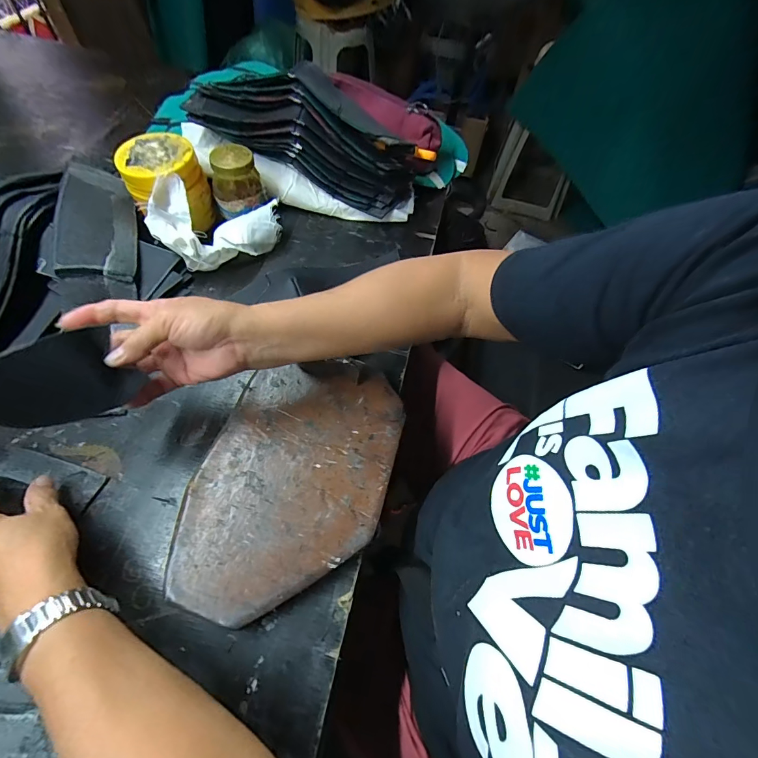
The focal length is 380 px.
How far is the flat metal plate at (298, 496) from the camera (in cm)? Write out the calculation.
Edges: (297, 366), (227, 628)
Actual size ≈ 26.2 cm
Size in the image = √((297 − 227)² + (628 − 366)²) = 271 px
Distance = focal length × actual size / size in the image = 380 × 26.2 / 271 = 36.7 cm
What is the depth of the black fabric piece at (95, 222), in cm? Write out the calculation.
Edges: (95, 168), (96, 275)
Actual size ≈ 13.1 cm
Size in the image = √((96 − 95)² + (275 − 168)²) = 107 px
Distance = focal length × actual size / size in the image = 380 × 13.1 / 107 = 46.5 cm
